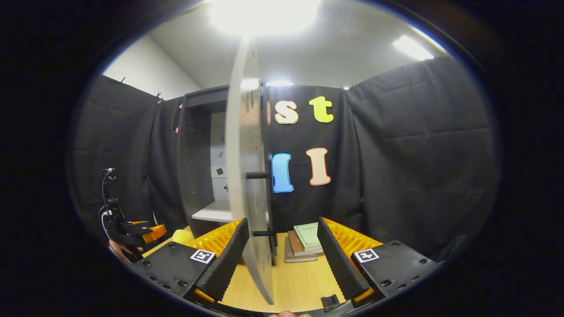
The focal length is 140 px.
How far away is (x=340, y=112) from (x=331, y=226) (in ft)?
3.856

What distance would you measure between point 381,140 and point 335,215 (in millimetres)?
695

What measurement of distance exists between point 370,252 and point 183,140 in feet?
2.233

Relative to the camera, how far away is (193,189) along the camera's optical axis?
54.7 centimetres

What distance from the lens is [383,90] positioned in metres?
0.710

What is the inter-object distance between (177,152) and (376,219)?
1239mm

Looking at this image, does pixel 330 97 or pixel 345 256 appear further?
pixel 330 97

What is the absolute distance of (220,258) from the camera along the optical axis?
0.064m

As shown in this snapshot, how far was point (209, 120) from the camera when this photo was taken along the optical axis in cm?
73.9

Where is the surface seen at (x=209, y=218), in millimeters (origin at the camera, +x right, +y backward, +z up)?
(-301, -482, -262)

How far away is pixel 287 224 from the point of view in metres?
0.935

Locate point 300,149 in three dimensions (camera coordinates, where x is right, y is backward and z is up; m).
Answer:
(0.125, -0.988, 0.100)

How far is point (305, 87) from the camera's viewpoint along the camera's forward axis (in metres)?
1.046

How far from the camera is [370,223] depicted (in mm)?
777

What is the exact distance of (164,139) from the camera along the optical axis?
751mm

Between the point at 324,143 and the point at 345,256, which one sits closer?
the point at 345,256

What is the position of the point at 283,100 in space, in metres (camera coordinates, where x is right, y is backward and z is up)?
(0.007, -0.993, 0.534)

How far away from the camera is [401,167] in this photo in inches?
26.60

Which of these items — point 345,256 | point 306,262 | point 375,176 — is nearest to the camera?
point 345,256

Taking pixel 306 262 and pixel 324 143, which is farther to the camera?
pixel 324 143

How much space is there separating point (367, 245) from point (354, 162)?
0.999 metres

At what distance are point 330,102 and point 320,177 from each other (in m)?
0.723

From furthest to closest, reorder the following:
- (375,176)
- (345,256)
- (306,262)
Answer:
1. (375,176)
2. (306,262)
3. (345,256)
